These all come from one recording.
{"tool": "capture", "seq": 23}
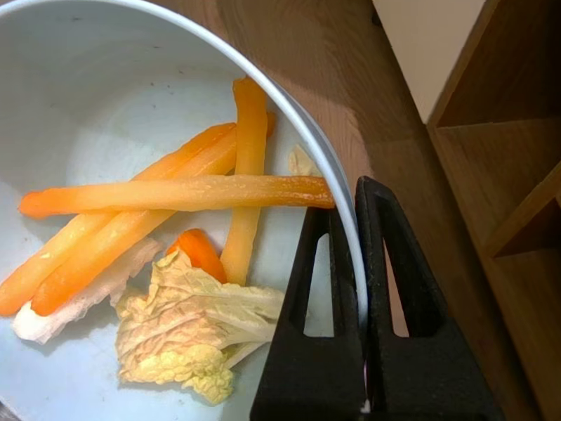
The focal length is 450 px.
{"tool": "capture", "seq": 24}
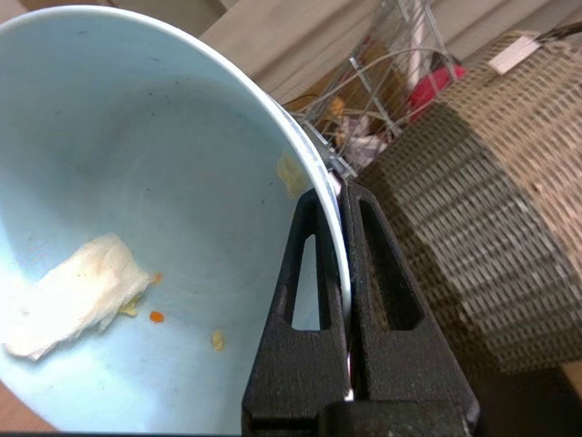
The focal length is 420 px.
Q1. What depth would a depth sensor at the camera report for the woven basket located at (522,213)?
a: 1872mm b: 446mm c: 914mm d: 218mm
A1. b

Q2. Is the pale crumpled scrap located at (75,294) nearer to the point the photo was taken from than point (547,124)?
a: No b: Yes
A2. b

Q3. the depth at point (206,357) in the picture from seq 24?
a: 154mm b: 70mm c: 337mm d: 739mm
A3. a

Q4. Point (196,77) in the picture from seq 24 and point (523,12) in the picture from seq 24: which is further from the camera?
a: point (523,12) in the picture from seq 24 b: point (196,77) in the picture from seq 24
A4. a

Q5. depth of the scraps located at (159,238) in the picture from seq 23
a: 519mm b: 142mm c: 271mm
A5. b

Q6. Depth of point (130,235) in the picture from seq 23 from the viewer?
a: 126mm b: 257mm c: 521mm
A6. a

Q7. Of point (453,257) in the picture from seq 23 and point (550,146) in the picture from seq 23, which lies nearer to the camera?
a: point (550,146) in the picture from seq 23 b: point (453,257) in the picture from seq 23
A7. a

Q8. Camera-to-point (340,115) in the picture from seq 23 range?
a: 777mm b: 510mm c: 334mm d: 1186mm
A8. a

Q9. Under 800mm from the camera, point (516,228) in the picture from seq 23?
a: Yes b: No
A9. a

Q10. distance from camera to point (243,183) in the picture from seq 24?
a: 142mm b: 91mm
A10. a

